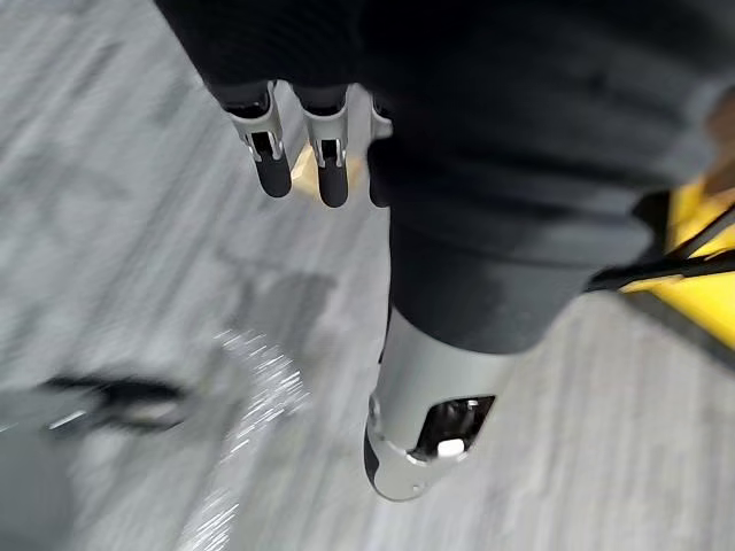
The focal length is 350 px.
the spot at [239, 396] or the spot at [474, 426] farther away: spot at [239, 396]
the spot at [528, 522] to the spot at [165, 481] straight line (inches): 27.9
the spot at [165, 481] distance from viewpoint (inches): 21.6
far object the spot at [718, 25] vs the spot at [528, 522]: spot at [528, 522]
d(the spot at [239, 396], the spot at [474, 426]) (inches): 22.0
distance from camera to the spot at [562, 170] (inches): 2.5
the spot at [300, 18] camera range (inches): 2.5
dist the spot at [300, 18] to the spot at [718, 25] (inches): 2.6
